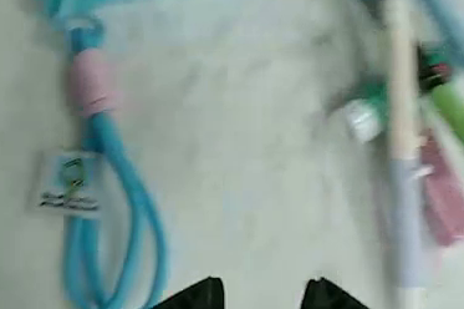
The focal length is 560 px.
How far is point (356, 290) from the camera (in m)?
0.250
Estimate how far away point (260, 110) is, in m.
0.258
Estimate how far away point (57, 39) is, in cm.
25.1
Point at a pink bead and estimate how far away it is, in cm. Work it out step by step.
Pixel: (91, 89)
Opposite edges: (84, 51), (97, 113)
Apparent size = sqrt((97 - 84)^2 + (113 - 51)^2) = 63 px
Real size ≈ 2.8 cm
Distance from the camera = focal length * real size / apparent size = 560 * 2.8 / 63 = 24.9 cm
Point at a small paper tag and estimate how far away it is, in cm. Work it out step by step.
Pixel: (70, 186)
Opposite edges: (65, 213), (74, 151)
Apparent size = sqrt((74 - 65)^2 + (213 - 151)^2) = 63 px
Real size ≈ 2.7 cm
Distance from the camera = focal length * real size / apparent size = 560 * 2.7 / 63 = 24.0 cm
